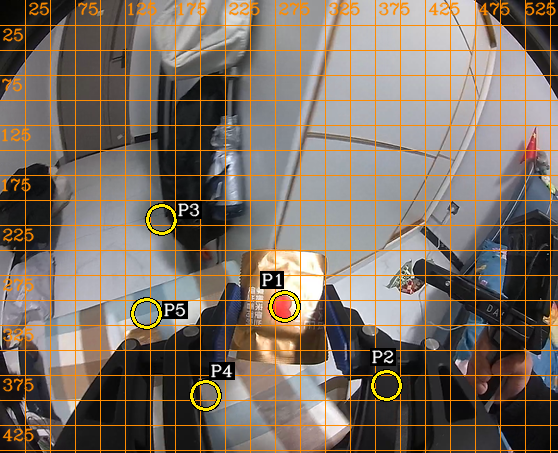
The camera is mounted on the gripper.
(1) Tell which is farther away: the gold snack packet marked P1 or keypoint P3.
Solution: keypoint P3
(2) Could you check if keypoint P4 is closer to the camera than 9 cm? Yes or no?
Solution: no
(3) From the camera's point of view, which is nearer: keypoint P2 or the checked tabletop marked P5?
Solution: keypoint P2
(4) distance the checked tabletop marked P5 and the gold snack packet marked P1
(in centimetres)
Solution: ~30.7 cm
